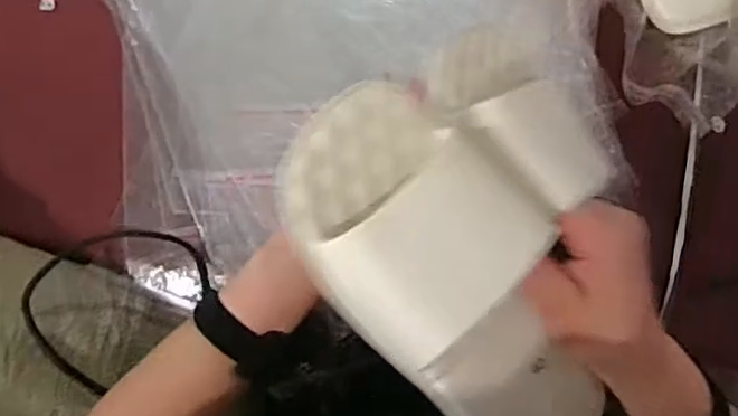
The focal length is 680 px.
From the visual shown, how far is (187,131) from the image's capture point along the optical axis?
0.573 meters

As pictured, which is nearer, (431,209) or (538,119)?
(431,209)

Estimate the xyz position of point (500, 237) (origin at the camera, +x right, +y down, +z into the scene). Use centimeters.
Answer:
(6.2, 1.4, 31.1)

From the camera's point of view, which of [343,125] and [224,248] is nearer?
[343,125]

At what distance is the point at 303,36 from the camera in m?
0.580

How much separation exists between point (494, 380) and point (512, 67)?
18.5 centimetres

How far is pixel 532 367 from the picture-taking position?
0.368 metres

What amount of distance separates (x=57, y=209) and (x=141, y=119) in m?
0.108

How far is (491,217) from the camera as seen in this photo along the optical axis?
0.312m

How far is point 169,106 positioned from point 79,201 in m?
0.115

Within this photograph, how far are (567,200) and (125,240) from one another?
0.379m

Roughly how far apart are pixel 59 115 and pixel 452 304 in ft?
1.459

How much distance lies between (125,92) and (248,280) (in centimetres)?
23.1

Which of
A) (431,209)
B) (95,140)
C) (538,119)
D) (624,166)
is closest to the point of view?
(431,209)

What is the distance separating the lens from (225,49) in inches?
22.63

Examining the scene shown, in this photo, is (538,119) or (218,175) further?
(218,175)

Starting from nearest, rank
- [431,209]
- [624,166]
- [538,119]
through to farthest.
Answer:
[431,209]
[538,119]
[624,166]

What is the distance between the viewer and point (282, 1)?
58.1 centimetres

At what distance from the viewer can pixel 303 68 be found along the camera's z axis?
579 millimetres

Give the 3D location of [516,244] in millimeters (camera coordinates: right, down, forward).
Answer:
(69, 17, 311)

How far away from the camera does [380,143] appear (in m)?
0.343

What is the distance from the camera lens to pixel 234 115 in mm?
573

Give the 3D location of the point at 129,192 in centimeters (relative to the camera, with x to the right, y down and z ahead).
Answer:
(-19.5, -1.2, 57.8)
